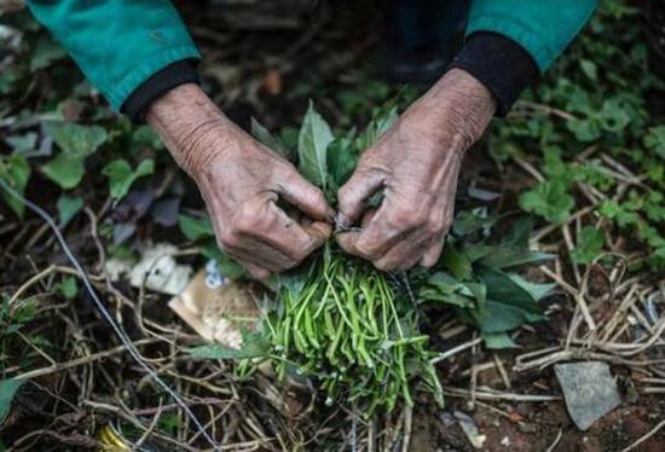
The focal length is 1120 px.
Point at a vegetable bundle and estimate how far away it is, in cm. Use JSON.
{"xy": [379, 305], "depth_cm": 100.9}
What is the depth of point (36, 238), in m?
1.219
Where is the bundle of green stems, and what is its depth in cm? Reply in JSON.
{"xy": [351, 334], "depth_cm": 98.0}
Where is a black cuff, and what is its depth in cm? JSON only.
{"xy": [497, 67], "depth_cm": 98.7}
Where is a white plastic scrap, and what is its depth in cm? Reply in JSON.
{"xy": [161, 271], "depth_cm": 118.0}
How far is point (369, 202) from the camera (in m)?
0.984
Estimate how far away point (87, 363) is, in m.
1.079
